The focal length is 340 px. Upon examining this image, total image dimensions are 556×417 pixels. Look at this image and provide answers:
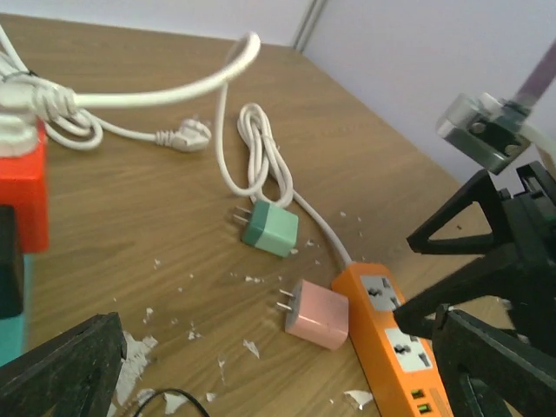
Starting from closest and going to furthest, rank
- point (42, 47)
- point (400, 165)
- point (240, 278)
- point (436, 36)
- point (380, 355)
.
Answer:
point (380, 355) < point (240, 278) < point (42, 47) < point (400, 165) < point (436, 36)

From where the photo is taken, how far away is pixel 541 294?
0.14m

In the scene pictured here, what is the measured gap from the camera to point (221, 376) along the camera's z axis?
8.81 inches

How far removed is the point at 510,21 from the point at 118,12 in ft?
2.07

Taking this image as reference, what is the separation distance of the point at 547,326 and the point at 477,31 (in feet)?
2.03

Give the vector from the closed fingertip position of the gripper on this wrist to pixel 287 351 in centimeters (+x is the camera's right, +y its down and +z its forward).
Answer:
(0.8, 7.1, 16.1)

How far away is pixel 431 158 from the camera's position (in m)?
0.69

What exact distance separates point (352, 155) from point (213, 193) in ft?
0.88

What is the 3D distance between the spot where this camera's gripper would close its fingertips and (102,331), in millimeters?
46

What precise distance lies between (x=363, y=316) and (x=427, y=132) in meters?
0.53

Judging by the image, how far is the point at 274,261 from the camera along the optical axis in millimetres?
312

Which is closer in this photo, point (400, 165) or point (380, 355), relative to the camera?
point (380, 355)

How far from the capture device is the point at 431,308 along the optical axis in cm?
18.6

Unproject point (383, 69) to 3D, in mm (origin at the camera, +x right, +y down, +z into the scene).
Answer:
(227, -304, 719)

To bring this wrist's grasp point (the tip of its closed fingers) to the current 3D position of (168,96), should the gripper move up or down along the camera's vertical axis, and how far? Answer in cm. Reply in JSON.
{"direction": "up", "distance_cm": 9.6}

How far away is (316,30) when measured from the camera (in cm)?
80.6

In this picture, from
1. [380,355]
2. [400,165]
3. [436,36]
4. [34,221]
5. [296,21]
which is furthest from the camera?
[296,21]

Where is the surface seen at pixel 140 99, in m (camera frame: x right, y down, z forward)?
(-0.072, -0.060, 0.179)

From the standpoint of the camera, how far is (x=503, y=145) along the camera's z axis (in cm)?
16.8

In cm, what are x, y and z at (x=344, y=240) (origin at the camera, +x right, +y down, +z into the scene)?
(7.5, 3.1, 37.6)

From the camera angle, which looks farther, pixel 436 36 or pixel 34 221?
pixel 436 36

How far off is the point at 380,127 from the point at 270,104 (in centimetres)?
24.7

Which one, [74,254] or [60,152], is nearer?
[74,254]

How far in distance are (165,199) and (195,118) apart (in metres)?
0.15

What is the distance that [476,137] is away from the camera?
17.2cm

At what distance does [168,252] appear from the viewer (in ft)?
0.90

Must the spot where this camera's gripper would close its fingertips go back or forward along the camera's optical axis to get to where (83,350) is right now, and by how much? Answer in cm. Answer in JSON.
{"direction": "back", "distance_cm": 2.0}
